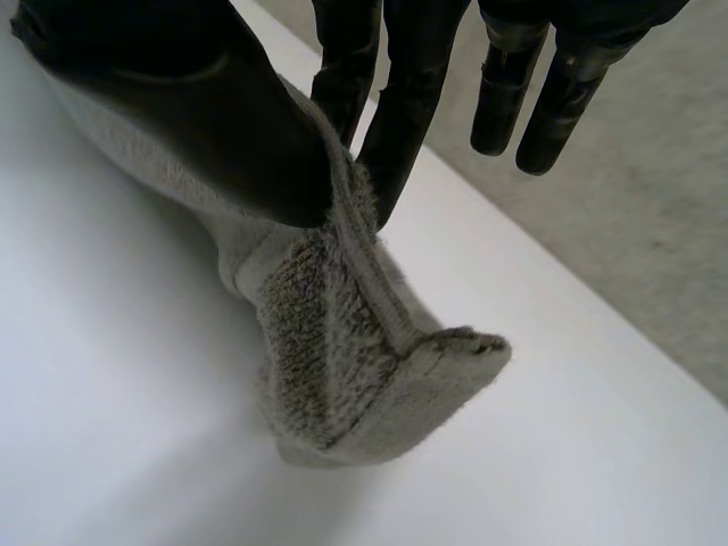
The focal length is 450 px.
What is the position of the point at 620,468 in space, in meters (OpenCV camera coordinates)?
(0.240, 0.183, 0.409)

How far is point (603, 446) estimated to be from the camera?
0.42 meters

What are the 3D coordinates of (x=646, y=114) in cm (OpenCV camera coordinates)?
(37.0, -20.0, 57.2)

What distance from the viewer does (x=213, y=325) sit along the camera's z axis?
0.30 metres

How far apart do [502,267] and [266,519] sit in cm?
43.2

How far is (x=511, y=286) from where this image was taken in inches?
21.69

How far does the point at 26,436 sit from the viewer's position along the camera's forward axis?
0.21 metres

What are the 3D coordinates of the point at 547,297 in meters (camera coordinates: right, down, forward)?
(0.242, 0.036, 0.576)

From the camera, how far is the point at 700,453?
496 mm

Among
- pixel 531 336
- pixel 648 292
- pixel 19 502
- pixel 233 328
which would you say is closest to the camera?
pixel 19 502

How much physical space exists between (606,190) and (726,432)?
343 mm

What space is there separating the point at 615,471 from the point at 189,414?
0.37m

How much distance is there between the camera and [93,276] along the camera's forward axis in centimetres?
28.0

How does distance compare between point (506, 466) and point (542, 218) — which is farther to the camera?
point (542, 218)

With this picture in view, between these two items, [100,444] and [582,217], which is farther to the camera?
[582,217]

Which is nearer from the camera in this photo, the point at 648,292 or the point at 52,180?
the point at 52,180

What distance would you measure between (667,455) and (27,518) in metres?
0.54

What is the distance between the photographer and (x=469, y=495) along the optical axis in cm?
30.8

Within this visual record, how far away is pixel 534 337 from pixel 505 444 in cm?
16.6

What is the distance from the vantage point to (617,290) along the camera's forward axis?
2.135 ft

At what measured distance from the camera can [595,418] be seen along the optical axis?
442 mm

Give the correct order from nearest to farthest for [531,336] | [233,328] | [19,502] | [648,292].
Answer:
[19,502]
[233,328]
[531,336]
[648,292]
